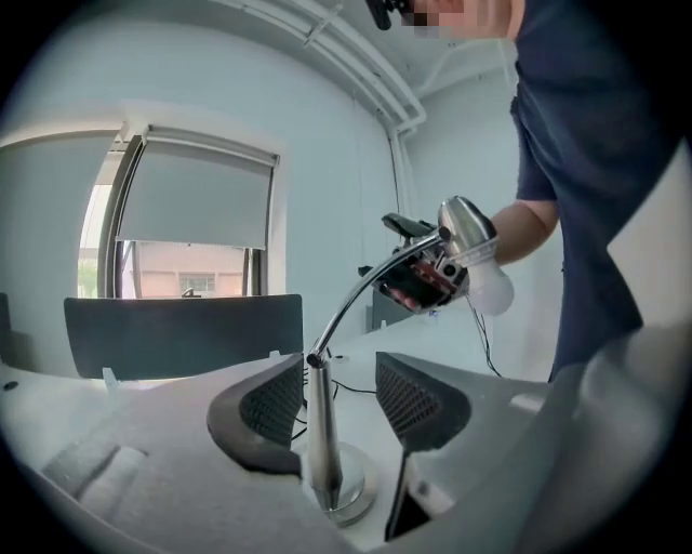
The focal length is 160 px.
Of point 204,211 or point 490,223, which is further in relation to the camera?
point 204,211

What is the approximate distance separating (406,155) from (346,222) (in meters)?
1.43

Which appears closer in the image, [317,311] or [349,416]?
[349,416]

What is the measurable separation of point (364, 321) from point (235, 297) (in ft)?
2.50

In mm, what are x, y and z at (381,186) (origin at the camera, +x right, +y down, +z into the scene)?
(308, -758, 1287)

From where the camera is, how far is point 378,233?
119.9 cm

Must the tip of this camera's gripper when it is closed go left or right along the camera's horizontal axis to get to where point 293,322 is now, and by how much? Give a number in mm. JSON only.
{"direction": "left", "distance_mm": 199}

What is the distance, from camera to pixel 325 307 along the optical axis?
32.04 inches

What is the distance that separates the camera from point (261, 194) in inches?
30.59

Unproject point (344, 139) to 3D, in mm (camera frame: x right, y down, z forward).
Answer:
(-6, -1004, 1002)

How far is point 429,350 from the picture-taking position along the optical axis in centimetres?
62.5

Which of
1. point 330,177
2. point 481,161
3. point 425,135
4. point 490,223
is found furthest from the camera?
point 425,135

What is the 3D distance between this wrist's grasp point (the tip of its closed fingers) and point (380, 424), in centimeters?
32.9

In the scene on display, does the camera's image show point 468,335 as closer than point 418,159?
Yes

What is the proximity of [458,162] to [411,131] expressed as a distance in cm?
73.3

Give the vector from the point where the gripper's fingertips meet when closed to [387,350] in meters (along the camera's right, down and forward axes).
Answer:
(0.178, 0.277, 0.556)

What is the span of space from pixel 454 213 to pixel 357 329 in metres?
0.90

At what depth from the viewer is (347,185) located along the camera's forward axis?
3.252 feet

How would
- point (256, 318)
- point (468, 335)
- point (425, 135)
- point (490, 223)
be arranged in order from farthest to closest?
1. point (425, 135)
2. point (468, 335)
3. point (256, 318)
4. point (490, 223)

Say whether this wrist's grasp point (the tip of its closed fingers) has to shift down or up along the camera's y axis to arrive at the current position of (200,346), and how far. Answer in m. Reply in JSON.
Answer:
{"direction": "down", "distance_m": 0.160}

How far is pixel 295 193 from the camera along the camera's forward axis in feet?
2.38

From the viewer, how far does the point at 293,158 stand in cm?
71.9

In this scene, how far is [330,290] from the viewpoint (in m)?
0.84

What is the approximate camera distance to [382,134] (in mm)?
1425

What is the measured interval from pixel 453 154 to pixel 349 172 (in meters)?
1.26

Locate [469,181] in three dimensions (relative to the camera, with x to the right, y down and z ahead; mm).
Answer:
(1194, -898, 1214)

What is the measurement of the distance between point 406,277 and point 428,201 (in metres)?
1.69
